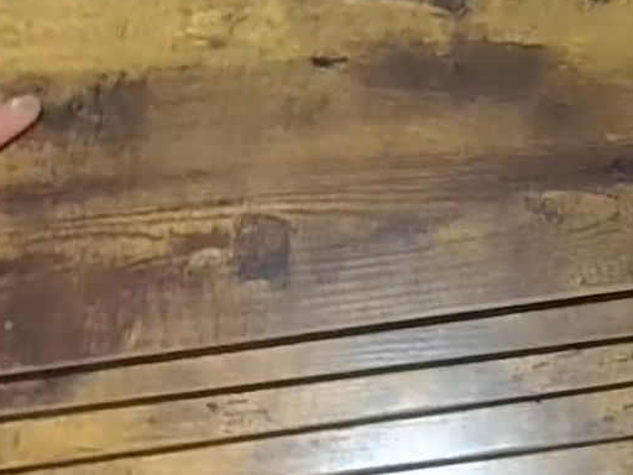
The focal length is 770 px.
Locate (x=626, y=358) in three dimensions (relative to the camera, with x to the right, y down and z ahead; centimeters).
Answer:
(14.4, 5.6, 34.0)

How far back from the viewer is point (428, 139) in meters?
0.36

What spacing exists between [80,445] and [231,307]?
0.08 m

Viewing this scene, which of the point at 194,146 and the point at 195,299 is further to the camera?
the point at 194,146

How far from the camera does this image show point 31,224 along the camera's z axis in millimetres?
348

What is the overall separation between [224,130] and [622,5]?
22.6 centimetres

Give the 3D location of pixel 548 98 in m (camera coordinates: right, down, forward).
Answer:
(0.117, -0.070, 0.375)

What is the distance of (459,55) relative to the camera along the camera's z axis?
1.277 ft

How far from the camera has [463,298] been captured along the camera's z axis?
0.33 m

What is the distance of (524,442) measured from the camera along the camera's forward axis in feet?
1.09

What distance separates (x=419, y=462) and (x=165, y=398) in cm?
11.3

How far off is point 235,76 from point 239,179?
0.06 m

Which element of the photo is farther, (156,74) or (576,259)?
(156,74)

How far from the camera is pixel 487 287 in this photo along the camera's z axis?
0.33 m

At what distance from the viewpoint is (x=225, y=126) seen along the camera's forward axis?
1.216 feet

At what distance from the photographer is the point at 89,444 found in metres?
0.33

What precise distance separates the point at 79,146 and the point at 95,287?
0.07 m

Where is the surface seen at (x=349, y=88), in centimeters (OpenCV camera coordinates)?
(1.8, -7.3, 38.0)

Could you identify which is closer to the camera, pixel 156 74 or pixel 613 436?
pixel 613 436

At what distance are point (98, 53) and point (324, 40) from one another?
11.0 cm

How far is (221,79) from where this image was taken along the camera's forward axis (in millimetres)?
383
